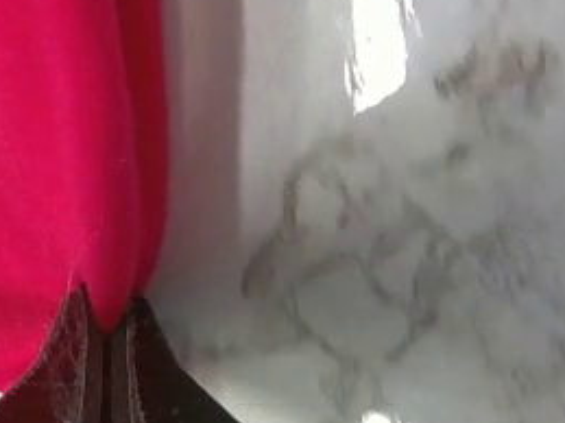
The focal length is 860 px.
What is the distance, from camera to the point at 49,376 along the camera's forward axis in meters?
0.10

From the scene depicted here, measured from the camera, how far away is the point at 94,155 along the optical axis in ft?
0.42

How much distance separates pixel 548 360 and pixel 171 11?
0.226ft

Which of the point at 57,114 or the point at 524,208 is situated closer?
the point at 524,208

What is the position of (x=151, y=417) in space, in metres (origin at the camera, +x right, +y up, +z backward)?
(-0.014, -0.022, -0.091)

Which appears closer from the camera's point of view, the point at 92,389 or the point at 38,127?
the point at 92,389

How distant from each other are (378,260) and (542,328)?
0.02m

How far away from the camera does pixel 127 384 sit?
0.333 ft

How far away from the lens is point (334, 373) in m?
0.13

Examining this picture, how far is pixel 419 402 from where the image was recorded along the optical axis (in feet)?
0.42

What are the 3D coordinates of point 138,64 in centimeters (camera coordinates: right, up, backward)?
(-2.2, 2.2, -12.6)

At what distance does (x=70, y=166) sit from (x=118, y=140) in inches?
0.42

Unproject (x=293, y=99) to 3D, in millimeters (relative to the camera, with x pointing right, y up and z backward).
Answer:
(1, 15, -118)

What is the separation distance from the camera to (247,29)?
117mm

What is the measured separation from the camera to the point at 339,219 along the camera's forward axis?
12.3 centimetres

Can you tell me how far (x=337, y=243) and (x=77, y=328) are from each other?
0.04 metres

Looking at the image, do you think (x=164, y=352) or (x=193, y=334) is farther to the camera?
(x=193, y=334)

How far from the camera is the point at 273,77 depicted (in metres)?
0.12

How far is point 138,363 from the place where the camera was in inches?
4.28

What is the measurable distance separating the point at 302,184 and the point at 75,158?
3.6 cm

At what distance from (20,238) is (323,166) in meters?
0.06
